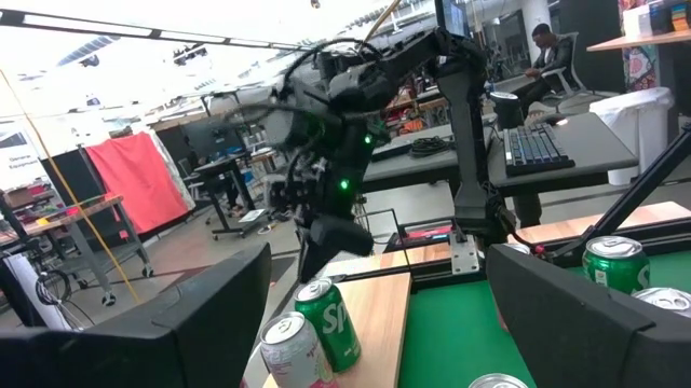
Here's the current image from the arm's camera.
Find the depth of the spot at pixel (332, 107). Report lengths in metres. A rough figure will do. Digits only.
0.40
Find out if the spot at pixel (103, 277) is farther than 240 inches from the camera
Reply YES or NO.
NO.
